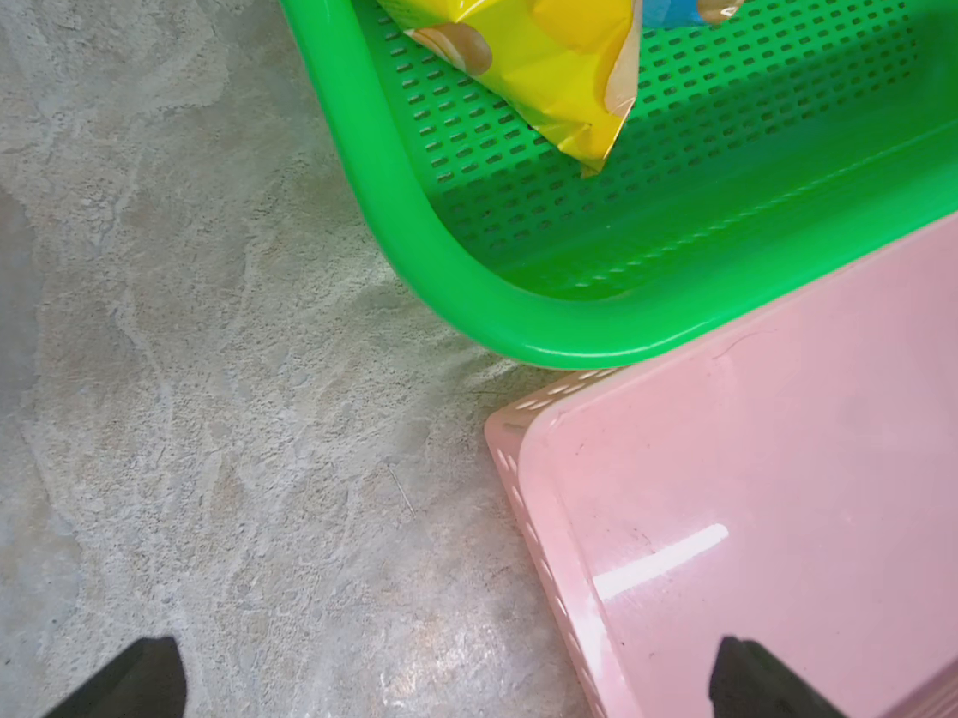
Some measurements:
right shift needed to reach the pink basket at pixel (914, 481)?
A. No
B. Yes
B.
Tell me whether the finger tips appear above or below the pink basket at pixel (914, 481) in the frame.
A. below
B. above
A.
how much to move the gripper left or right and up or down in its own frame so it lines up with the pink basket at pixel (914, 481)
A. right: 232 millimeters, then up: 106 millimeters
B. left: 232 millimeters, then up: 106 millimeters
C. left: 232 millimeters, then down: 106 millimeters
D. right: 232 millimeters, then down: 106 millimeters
D.
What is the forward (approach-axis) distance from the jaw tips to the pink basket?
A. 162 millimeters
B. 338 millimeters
A.
